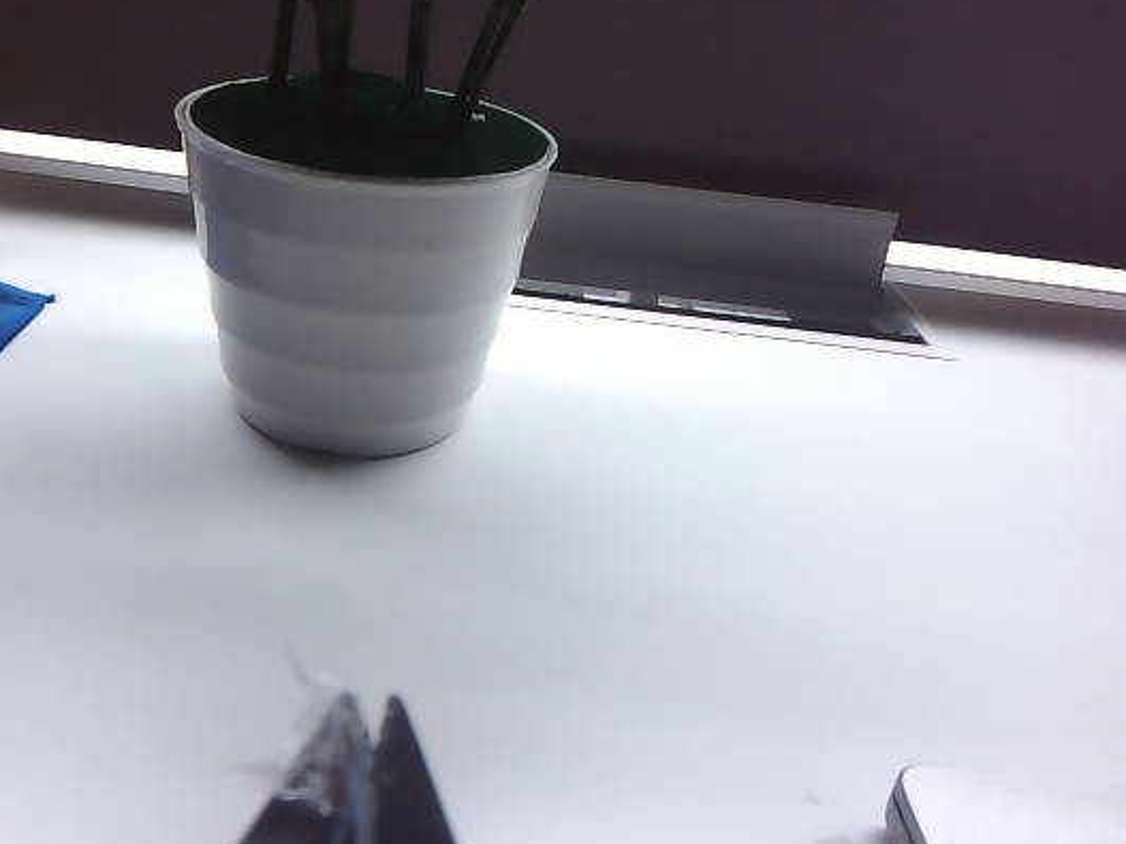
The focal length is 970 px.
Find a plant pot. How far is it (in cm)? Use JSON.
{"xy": [360, 289], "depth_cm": 36.7}
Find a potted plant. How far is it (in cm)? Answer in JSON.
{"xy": [368, 199], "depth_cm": 34.5}
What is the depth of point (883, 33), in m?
0.64
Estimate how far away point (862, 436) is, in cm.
48.4
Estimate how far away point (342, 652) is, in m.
0.31
